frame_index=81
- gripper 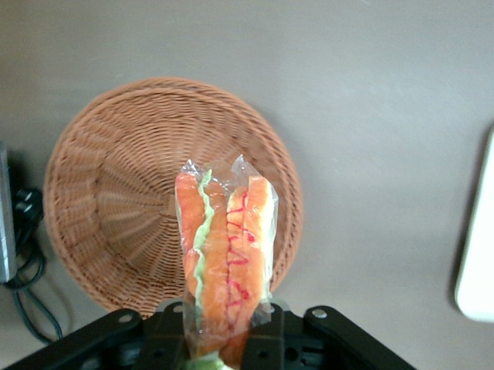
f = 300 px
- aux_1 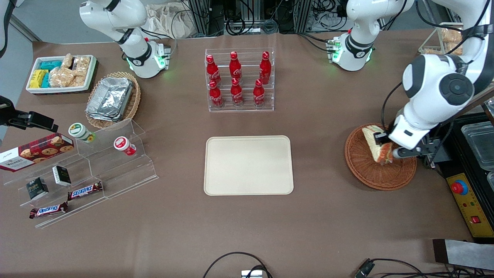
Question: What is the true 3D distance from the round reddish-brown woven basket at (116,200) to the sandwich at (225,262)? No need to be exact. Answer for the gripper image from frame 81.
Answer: 308 mm

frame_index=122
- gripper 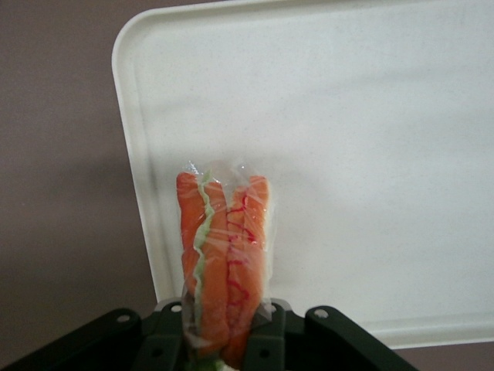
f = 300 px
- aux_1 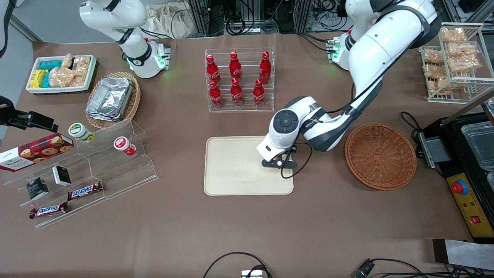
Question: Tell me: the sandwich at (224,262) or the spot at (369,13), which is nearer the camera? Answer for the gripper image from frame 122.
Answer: the sandwich at (224,262)

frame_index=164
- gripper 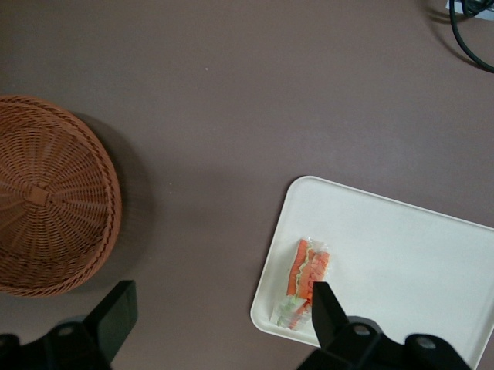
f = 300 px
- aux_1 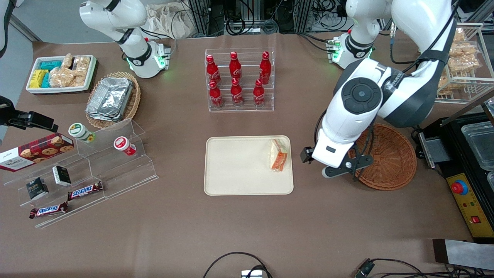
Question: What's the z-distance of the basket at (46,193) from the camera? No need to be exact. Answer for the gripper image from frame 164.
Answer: 459 mm

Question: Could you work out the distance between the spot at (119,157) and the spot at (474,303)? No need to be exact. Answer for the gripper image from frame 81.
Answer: 497 mm

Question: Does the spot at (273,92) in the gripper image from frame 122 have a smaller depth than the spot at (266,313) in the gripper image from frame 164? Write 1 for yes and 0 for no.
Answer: 1

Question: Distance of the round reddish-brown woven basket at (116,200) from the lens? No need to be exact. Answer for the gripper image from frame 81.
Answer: 376 mm

